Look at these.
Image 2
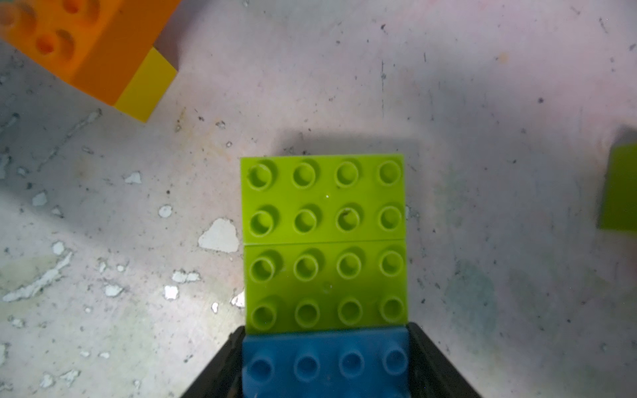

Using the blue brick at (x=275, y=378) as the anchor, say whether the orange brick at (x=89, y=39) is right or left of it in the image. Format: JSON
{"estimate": "left"}
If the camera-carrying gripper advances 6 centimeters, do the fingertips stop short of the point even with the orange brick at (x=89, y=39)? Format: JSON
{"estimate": false}
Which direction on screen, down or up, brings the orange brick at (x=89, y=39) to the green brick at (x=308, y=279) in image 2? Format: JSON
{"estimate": "down"}
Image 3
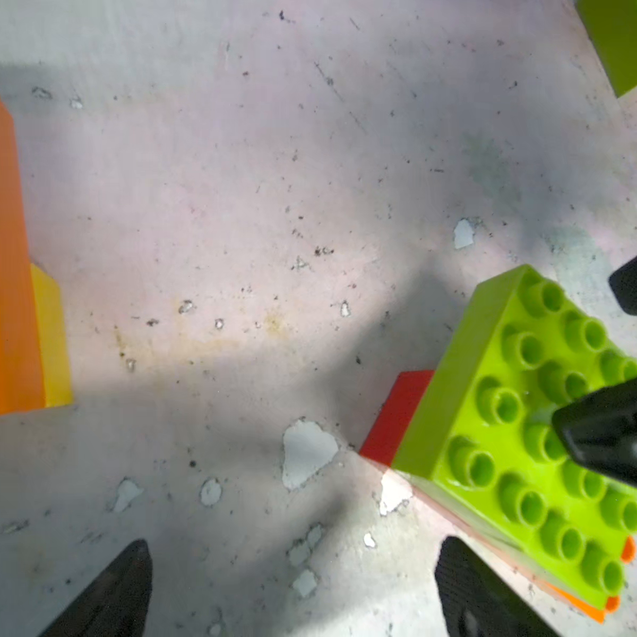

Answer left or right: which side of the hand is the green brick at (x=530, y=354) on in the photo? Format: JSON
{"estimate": "right"}
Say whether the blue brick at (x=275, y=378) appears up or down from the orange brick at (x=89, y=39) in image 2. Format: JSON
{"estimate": "down"}
